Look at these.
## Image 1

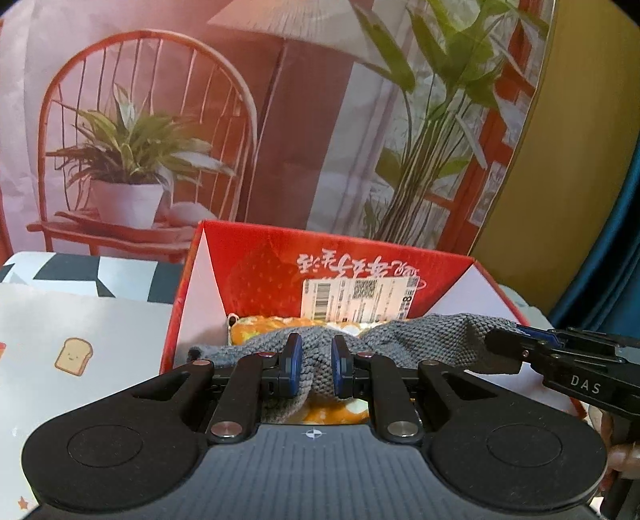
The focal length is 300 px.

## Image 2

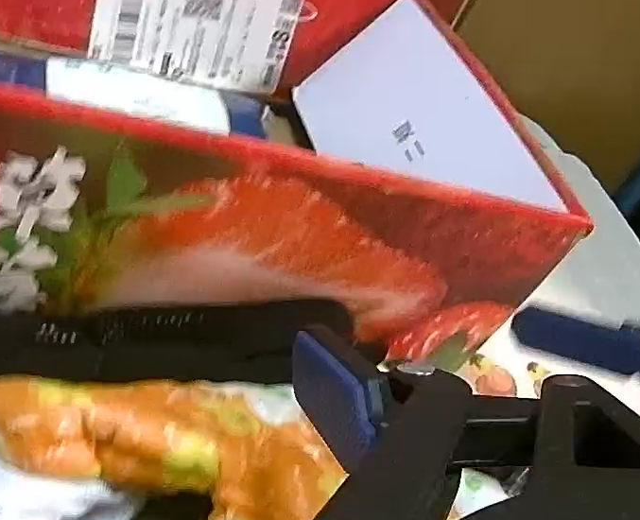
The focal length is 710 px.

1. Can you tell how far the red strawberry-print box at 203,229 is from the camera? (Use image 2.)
24.0 cm.
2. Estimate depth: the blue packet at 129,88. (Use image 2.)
41.5 cm.
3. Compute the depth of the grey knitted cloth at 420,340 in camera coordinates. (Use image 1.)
22.8 cm.
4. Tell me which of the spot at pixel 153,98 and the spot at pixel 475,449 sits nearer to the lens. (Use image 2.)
The spot at pixel 475,449.
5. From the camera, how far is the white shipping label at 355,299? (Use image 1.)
31.9 cm.
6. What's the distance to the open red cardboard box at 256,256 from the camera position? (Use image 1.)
27.0 cm.
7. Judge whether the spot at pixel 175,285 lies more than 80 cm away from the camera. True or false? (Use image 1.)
False.
